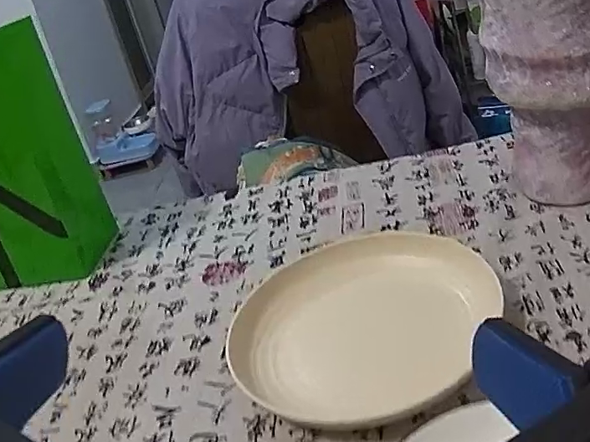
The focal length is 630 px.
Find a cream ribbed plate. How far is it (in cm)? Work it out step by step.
Location: (361, 332)
Edge pixels: (233, 375), (499, 286)
Size in pixels = √((499 - 233)² + (375 - 286)²) = 280 px
Actual size ≈ 20.5 cm
Distance from the camera = focal length · actual size / size in pixels = 630 · 20.5 / 280 = 46.1 cm
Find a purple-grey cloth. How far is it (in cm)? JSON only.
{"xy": [226, 72], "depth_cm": 125.5}
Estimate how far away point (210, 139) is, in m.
1.276
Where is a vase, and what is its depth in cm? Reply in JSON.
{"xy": [556, 26], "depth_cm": 44.1}
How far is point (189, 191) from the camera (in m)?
1.430
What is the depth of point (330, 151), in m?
1.136
